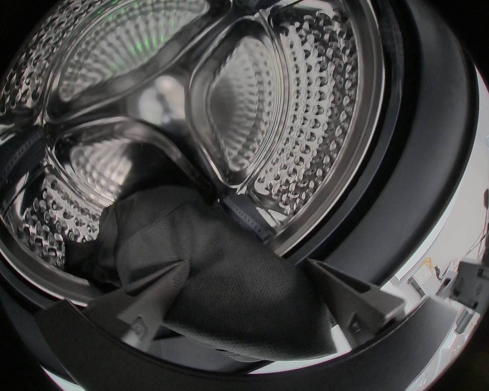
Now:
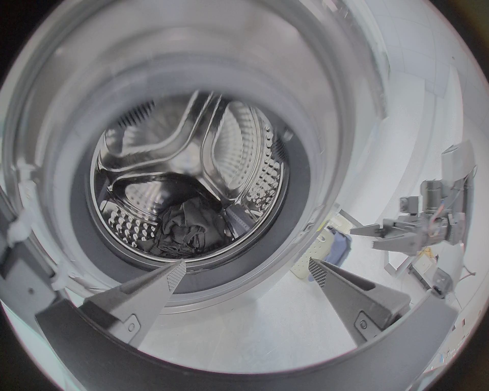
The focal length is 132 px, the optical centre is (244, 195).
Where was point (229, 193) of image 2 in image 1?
[230, 176]
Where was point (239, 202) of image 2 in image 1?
[244, 192]
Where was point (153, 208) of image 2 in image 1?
[107, 189]
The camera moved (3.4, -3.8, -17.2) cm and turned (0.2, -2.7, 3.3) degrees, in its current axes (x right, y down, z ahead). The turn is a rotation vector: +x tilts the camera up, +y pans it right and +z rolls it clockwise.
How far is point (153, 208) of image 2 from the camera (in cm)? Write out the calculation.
Same point in image 1: (107, 189)
Lens distortion: too large to triangulate
Depth by eye ~ 36.4 cm
